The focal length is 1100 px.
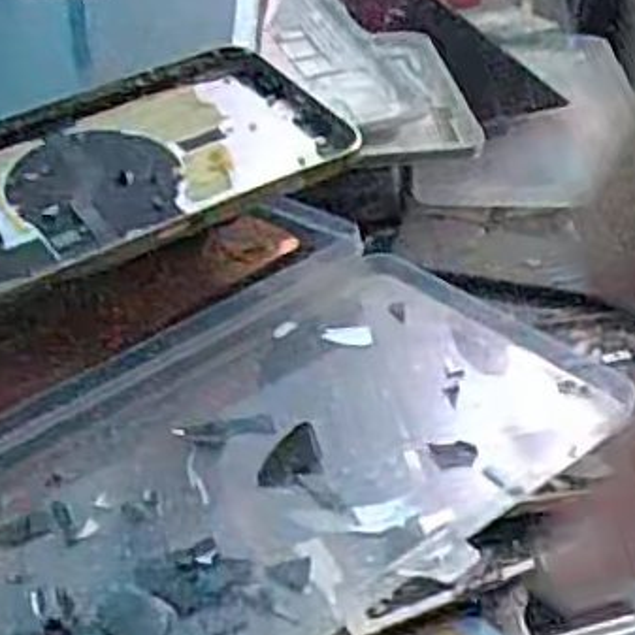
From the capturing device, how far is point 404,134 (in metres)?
0.419

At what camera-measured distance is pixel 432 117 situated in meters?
0.429

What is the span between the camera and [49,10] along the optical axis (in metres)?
0.567

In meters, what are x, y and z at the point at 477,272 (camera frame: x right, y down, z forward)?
(0.056, -0.016, 0.385)

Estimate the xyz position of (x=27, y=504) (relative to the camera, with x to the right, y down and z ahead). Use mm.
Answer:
(-71, 46, 271)

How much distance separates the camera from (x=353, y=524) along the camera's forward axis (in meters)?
0.260

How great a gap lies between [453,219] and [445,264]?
2.9 centimetres

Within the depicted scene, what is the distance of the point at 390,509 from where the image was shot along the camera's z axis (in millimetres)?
263

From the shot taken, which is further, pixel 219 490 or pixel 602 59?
pixel 602 59

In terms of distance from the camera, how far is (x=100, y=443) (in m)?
0.286

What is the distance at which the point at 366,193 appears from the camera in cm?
40.6

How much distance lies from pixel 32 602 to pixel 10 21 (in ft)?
1.344

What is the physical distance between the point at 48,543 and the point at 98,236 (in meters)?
0.098

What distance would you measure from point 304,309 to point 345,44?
18.9 centimetres

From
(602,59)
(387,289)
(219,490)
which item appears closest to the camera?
(219,490)

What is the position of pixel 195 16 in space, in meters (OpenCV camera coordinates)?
(-0.066, -0.162, 0.584)

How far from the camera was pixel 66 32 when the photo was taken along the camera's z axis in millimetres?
582

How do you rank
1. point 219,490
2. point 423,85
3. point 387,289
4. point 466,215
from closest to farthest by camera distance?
1. point 219,490
2. point 387,289
3. point 466,215
4. point 423,85

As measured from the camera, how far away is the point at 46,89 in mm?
610

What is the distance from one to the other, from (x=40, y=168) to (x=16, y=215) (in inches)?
0.91

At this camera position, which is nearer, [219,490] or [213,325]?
[219,490]
